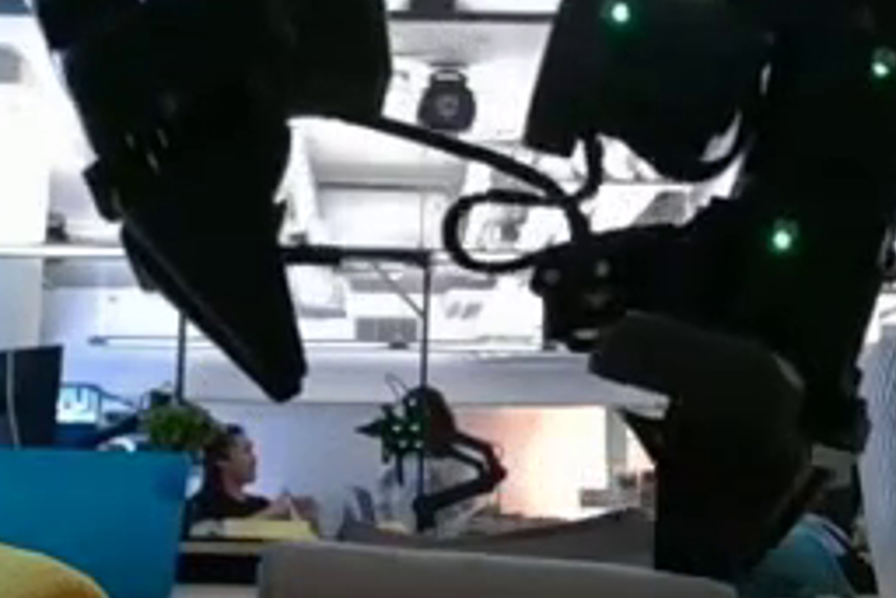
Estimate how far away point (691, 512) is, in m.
0.375
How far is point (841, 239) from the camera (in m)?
0.361
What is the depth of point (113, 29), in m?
0.302
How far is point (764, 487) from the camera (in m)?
0.357
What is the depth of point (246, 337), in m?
0.365
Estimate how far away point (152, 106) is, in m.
0.368
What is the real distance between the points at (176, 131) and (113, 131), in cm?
3.8
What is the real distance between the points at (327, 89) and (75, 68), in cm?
12.5
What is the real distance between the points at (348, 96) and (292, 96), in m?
0.020
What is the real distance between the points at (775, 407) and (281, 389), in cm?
17.1
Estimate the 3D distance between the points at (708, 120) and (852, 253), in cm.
6.5
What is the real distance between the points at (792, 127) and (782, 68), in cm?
2.4
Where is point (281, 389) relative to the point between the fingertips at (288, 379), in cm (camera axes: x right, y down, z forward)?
-0.4, 0.3, 1.4
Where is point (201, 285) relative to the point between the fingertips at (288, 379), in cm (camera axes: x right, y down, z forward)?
-2.5, -2.9, -2.8
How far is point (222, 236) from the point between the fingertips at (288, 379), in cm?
5.4
